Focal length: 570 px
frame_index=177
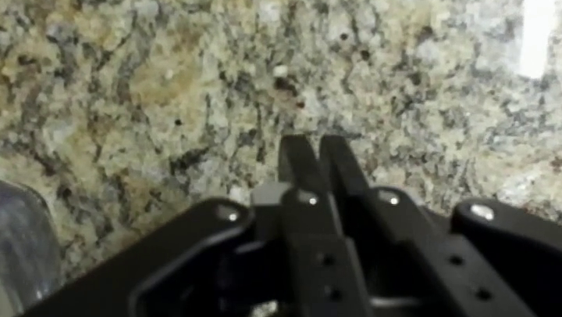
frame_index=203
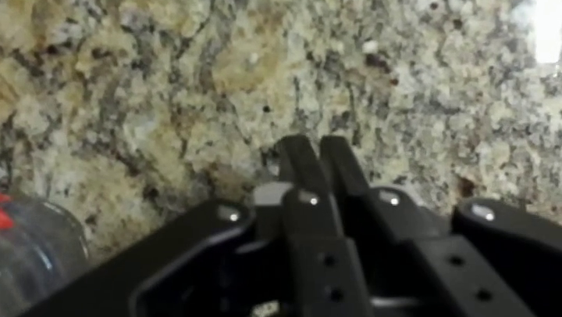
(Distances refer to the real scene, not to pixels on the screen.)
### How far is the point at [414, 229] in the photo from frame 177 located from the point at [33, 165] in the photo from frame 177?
5.2 inches

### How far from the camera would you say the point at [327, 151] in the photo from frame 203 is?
6.7 inches

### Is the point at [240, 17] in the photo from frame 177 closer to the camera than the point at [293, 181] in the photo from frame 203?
no

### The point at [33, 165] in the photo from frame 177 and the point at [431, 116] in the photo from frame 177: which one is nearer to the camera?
the point at [33, 165] in the photo from frame 177

